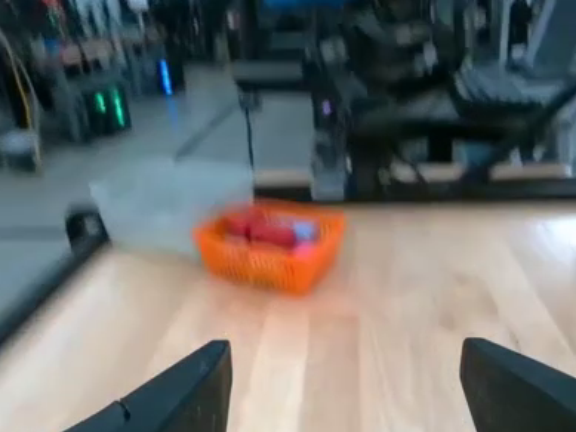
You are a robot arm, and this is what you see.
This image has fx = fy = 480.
* **tool tip to the basket at (258, 265):** 16.3 inches
